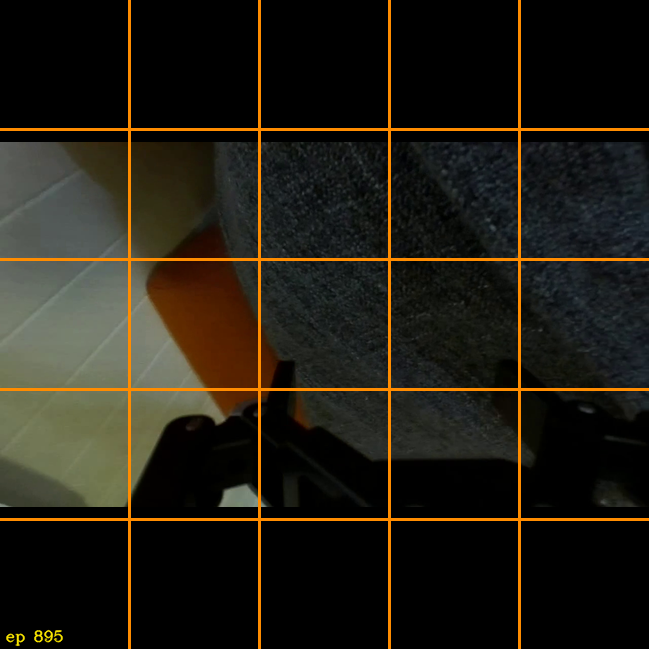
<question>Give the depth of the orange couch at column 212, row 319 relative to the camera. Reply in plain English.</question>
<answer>From the lens, the orange couch at column 212, row 319 is about 449 mm away.</answer>
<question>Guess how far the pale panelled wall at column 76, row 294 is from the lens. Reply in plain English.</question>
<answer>The range from the camera to the pale panelled wall at column 76, row 294 is 393 mm.</answer>
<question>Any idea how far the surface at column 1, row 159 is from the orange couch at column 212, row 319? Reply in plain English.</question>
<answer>Going straight from the surface at column 1, row 159 to the orange couch at column 212, row 319 covers 232 mm.</answer>
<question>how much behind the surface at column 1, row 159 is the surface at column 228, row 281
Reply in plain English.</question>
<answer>The surface at column 228, row 281 is more remote from the camera than the surface at column 1, row 159 by 112 mm.</answer>
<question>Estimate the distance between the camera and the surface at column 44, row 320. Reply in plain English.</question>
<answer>The z-distance from the camera to the surface at column 44, row 320 is 369 mm.</answer>
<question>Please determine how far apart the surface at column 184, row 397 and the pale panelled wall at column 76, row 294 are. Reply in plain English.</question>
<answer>The direct distance between the surface at column 184, row 397 and the pale panelled wall at column 76, row 294 works out to 255 mm.</answer>
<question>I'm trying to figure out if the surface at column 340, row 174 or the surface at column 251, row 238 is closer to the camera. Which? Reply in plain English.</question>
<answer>For the surface at column 340, row 174 versus the surface at column 251, row 238, closer to the camera is the surface at column 340, row 174.</answer>
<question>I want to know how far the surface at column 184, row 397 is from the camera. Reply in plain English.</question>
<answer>The camera sees the surface at column 184, row 397 at a depth of 598 mm.</answer>
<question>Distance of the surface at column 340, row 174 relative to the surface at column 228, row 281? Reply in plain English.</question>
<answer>The straight-line distance between the surface at column 228, row 281 and the surface at column 340, row 174 is 256 mm.</answer>
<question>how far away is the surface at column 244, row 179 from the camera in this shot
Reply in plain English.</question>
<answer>Measured from the camera, the surface at column 244, row 179 is 222 mm away.</answer>
